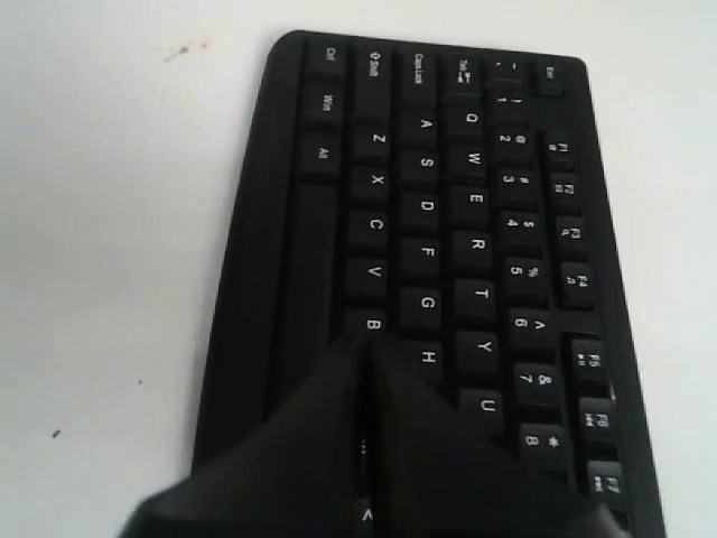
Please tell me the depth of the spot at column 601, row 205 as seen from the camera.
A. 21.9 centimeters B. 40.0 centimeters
A
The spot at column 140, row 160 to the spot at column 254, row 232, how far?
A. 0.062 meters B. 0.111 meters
A
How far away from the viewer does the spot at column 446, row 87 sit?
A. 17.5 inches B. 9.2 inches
B
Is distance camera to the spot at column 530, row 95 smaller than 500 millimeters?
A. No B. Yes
B
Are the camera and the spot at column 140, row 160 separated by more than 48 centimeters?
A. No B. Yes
A
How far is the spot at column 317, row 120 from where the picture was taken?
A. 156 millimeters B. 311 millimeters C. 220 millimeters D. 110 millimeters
C
